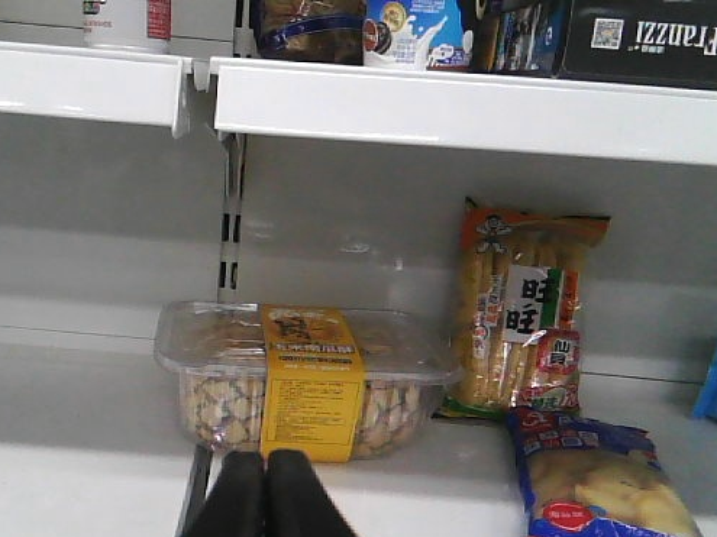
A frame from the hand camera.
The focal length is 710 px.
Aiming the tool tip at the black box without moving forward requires 174 mm right and 74 mm up.
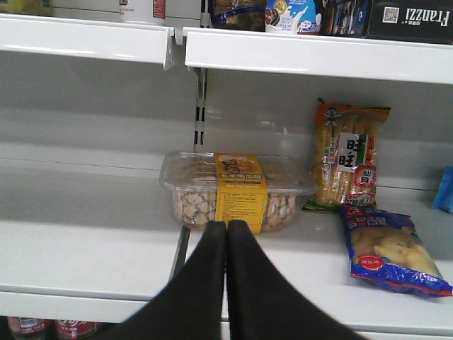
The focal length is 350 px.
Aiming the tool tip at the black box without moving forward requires 161 mm right and 73 mm up.
